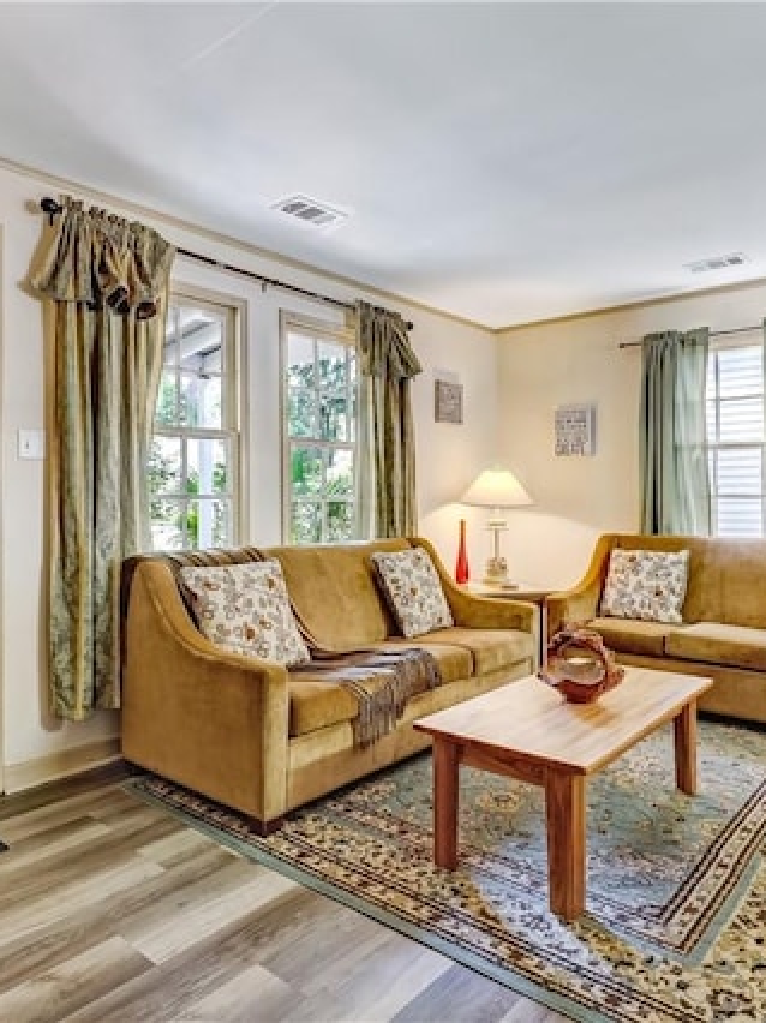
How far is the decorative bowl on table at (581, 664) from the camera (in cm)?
255.9
